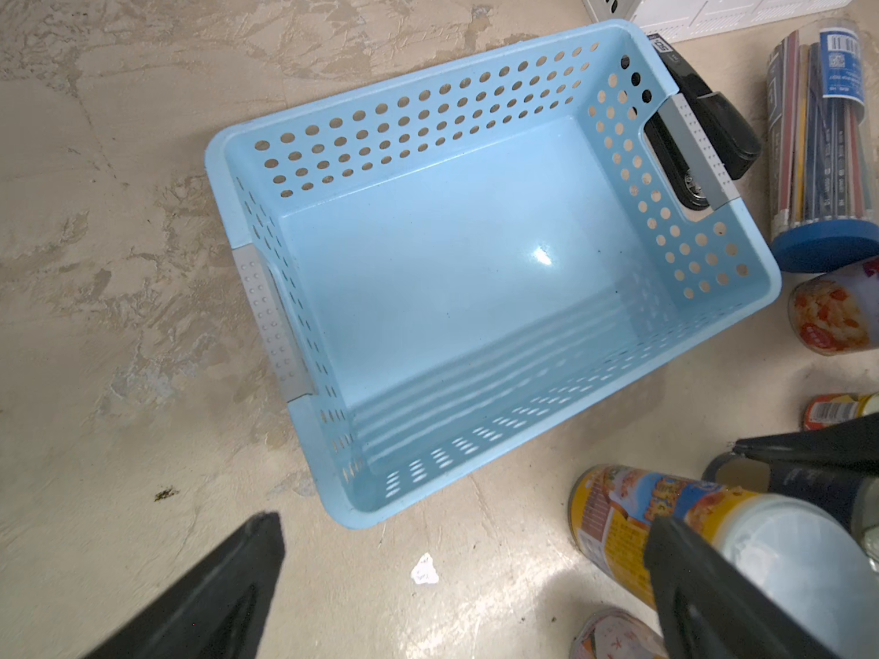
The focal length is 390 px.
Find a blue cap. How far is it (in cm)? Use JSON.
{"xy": [820, 246], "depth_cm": 31.0}
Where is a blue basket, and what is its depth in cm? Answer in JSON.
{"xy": [477, 263], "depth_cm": 30.2}
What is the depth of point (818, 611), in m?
0.144
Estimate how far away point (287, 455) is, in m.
0.253
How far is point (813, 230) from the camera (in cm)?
30.3
